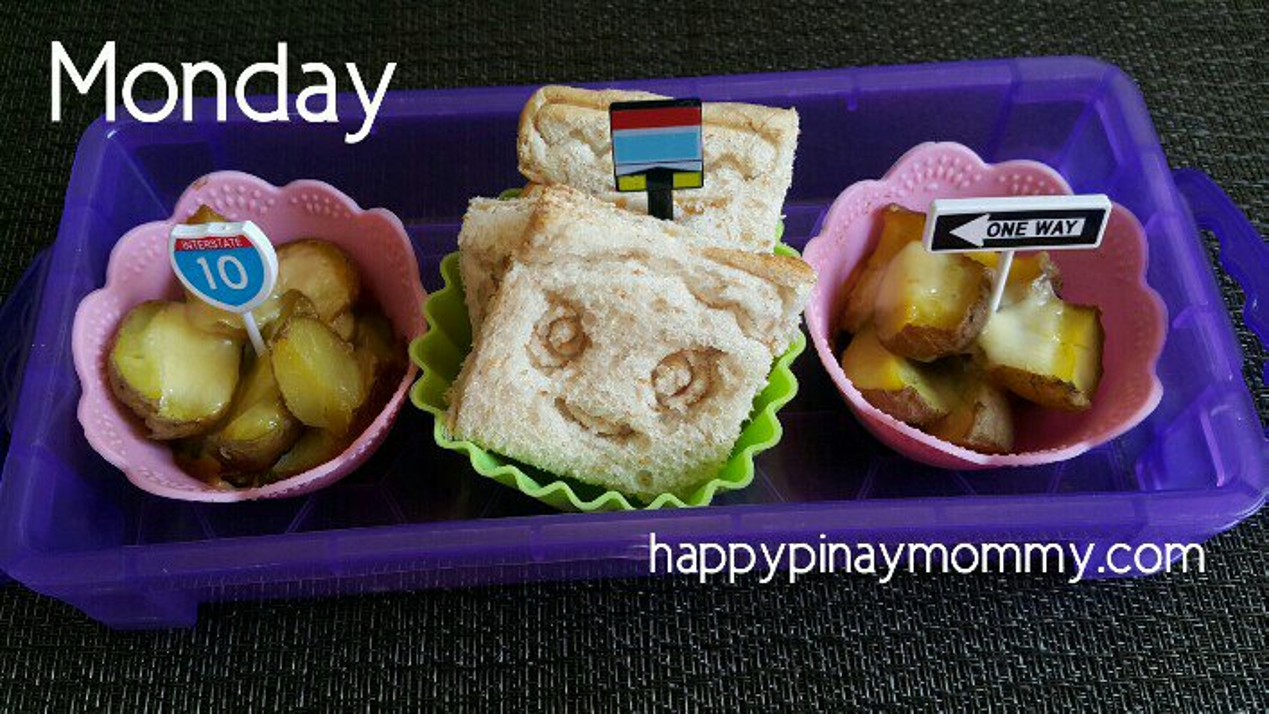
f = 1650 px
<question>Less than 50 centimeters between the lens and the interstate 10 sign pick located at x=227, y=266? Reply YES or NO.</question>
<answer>YES.</answer>
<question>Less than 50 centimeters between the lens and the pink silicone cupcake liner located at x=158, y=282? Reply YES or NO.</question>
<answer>YES.</answer>
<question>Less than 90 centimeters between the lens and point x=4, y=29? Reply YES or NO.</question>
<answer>YES.</answer>
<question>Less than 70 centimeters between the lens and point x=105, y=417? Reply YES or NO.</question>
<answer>YES.</answer>
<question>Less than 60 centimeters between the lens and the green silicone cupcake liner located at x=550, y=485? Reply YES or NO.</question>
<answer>YES.</answer>
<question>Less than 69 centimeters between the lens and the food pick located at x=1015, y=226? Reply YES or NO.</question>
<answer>YES.</answer>
